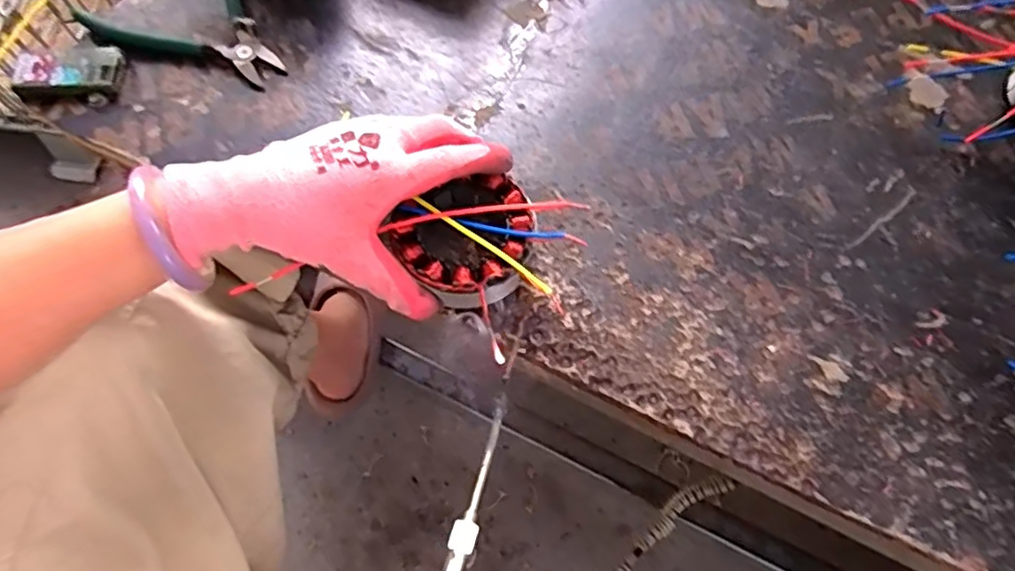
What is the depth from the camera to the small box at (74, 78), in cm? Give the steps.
Edges: (9, 78), (124, 69)
Real size across the view ~ 8.1 cm
Apparent size = sqrt((124 - 9)**2 + (78 - 69)**2) = 115 px
Focal length ~ 630 px
Distance = focal length * real size / apparent size = 630 * 8.1 / 115 = 44.4 cm
